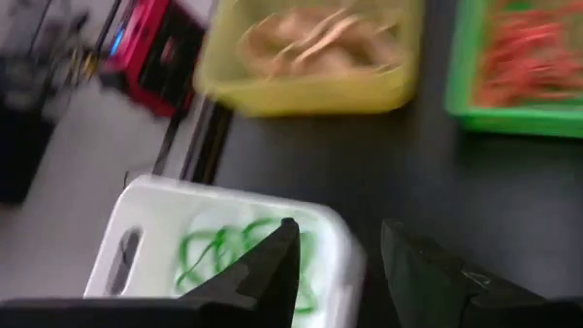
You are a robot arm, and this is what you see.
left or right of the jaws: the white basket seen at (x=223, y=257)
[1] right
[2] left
2
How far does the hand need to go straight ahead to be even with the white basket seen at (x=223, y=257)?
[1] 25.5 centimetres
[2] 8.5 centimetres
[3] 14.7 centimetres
3
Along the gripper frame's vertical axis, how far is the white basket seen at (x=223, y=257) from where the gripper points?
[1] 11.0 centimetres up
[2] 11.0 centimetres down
2
